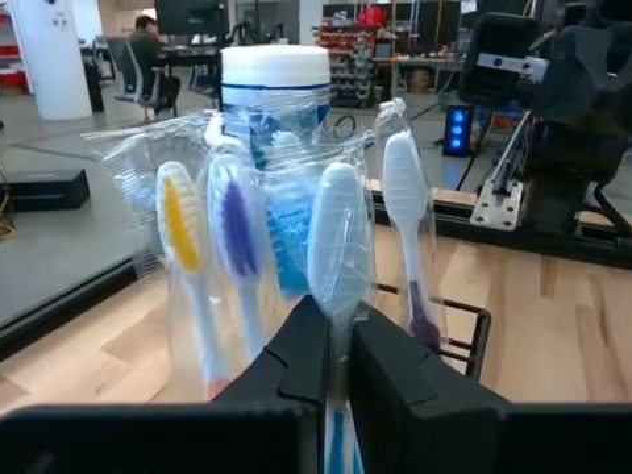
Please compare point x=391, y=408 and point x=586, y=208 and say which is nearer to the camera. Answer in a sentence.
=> Measured from the camera, the closer of point x=391, y=408 and point x=586, y=208 is point x=391, y=408.
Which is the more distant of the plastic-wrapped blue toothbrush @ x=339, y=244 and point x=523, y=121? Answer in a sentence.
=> Of the pair the plastic-wrapped blue toothbrush @ x=339, y=244 and point x=523, y=121, the one farther out is point x=523, y=121.
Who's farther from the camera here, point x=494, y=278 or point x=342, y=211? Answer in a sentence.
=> Comparing how far point x=494, y=278 and point x=342, y=211 are from the camera, the farther is point x=494, y=278.
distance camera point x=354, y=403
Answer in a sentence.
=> Point x=354, y=403 is at a depth of 88 mm.
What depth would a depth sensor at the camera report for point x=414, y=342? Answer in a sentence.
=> In this image, the depth of point x=414, y=342 is roughly 79 mm.
